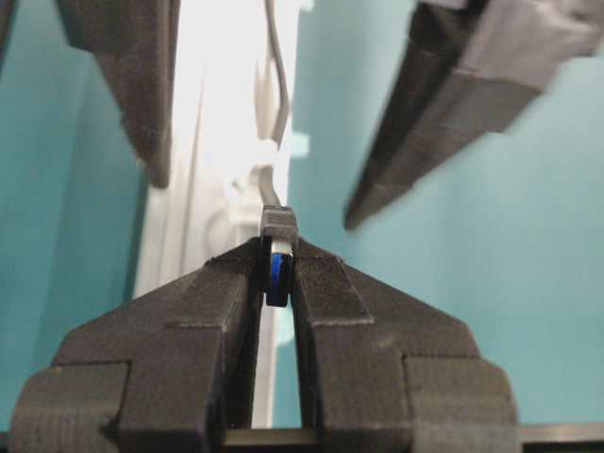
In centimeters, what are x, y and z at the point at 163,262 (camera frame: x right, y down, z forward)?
(-5.3, 2.1, 25.9)

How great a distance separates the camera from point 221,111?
0.942ft

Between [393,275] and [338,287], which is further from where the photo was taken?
[393,275]

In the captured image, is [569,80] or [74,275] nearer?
[74,275]

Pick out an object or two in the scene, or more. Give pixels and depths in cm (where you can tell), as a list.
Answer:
- USB cable (276, 248)
- silver aluminium rail (221, 141): 28.2 cm

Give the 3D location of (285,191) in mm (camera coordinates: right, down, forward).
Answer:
(-1, -11, 288)

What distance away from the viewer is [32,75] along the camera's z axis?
0.306 m

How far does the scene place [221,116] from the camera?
0.939 feet

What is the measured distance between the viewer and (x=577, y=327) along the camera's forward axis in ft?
0.950

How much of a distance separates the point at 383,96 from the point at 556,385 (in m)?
0.165

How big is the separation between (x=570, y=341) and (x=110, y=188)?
230 millimetres

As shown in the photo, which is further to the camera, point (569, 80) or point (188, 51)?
point (569, 80)

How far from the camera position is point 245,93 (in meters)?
0.292

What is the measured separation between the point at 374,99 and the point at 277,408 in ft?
0.537

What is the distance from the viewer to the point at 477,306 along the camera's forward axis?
11.35 inches

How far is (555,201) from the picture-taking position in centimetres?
31.0

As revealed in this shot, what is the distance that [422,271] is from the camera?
0.956ft

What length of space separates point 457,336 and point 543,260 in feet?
0.789
